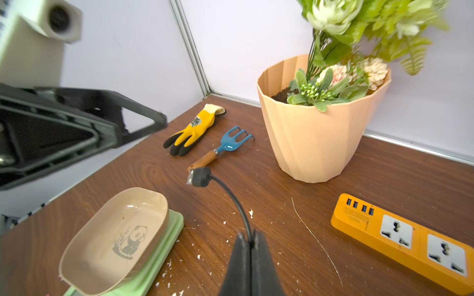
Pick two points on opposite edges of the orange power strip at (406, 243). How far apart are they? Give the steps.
Real span ≈ 5.6 cm
Endpoints: (398, 262), (415, 223)
Apparent span = √((415 - 398)² + (262 - 223)²) = 43 px
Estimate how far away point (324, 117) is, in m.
0.216
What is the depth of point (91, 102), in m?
0.177
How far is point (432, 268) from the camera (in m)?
0.202
